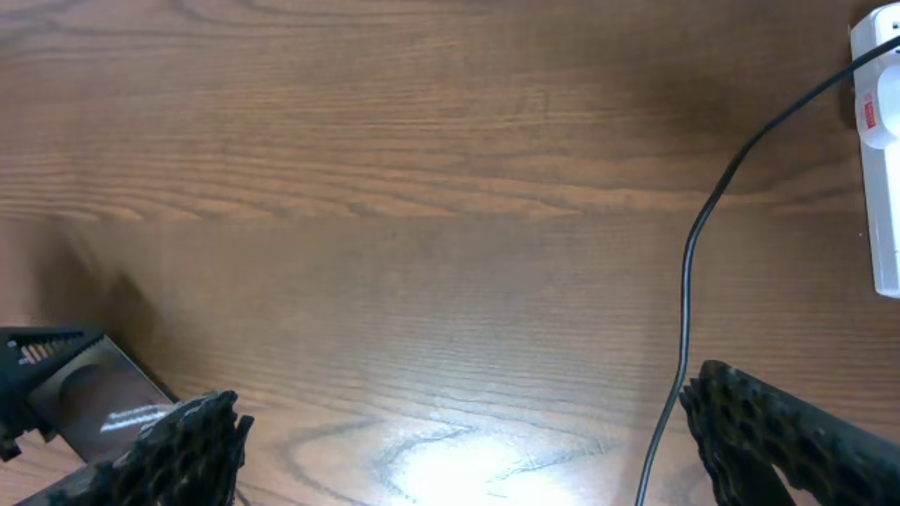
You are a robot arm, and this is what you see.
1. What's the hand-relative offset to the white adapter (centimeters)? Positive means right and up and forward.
[28.4, 5.2, 25.2]
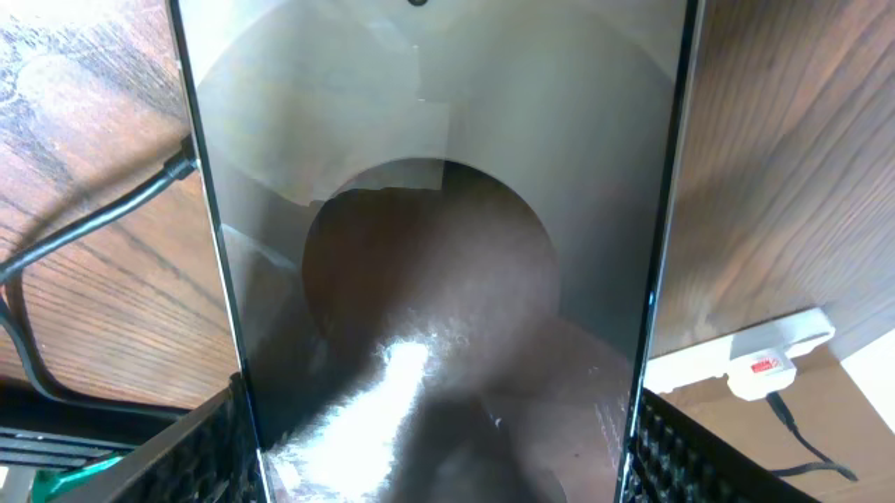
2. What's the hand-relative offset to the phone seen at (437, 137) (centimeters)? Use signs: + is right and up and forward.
[-0.1, 5.7, 0.2]
